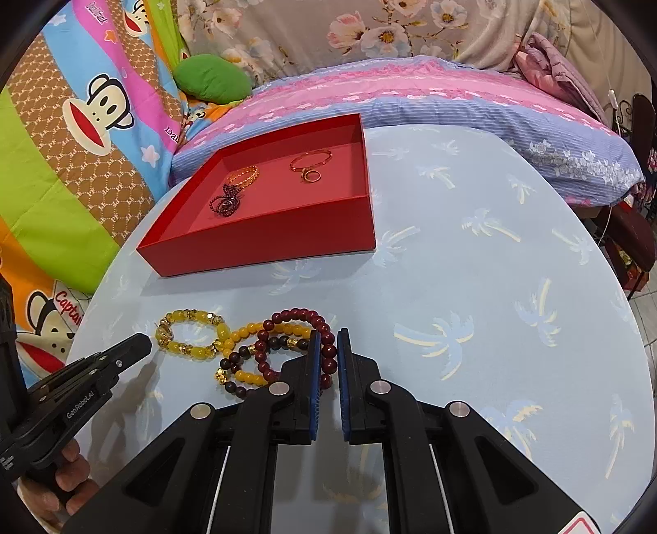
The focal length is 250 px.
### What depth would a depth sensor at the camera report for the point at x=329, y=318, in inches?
6.7 inches

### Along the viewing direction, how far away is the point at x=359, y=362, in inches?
3.7 inches

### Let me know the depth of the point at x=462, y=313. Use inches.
5.8 inches

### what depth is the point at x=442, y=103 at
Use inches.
14.0 inches

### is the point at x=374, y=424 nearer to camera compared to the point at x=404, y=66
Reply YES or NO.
YES

